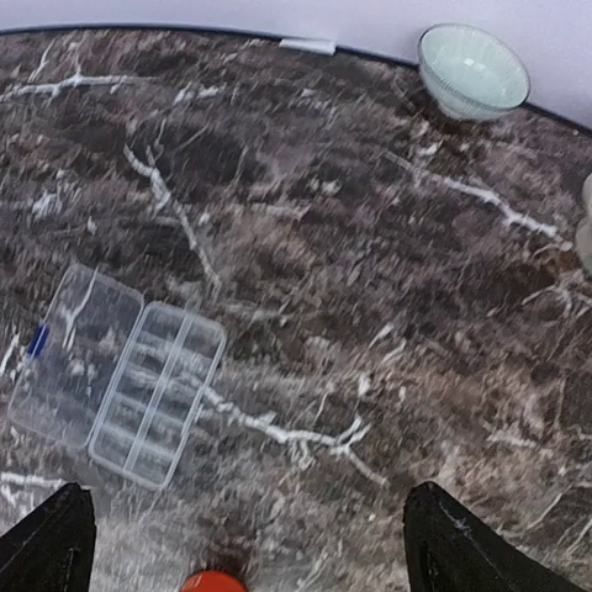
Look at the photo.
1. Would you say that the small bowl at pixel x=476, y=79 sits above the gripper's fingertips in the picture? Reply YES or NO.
YES.
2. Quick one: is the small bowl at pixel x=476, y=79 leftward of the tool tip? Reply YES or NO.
NO.
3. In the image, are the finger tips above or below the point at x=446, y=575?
Above.
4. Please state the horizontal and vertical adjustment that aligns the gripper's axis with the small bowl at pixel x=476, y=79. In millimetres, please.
right by 226; up by 136
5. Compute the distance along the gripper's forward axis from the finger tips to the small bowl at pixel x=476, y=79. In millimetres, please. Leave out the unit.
337
